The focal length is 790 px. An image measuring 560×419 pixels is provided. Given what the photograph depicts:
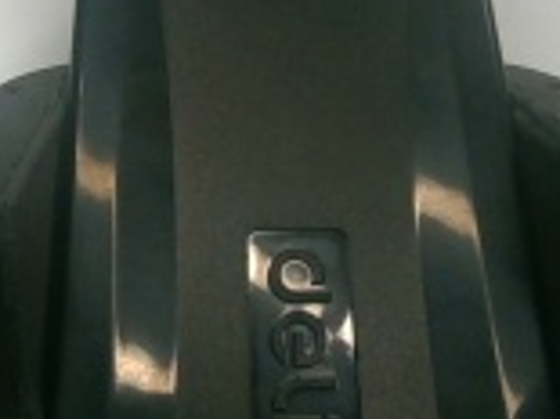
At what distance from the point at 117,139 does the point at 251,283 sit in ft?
0.07

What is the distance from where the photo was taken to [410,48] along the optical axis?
8.3 cm

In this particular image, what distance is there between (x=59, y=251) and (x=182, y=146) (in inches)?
0.62

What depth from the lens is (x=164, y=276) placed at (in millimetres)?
72

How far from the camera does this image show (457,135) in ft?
0.26

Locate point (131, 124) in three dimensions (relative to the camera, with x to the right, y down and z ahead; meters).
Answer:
(-0.015, -0.009, 0.078)

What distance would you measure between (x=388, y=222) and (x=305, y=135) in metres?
0.01

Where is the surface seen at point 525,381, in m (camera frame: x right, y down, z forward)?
(0.022, 0.015, 0.073)

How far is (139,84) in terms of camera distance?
0.08 metres

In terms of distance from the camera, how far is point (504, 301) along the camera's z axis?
0.245 feet

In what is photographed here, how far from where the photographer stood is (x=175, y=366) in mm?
70

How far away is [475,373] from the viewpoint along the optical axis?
0.07 meters

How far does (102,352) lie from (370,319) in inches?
0.94

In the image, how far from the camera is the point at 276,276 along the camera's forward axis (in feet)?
0.24

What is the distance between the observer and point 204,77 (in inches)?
3.16

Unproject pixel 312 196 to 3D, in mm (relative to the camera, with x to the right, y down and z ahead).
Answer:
(3, -1, 76)

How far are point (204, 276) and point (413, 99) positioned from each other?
0.093ft
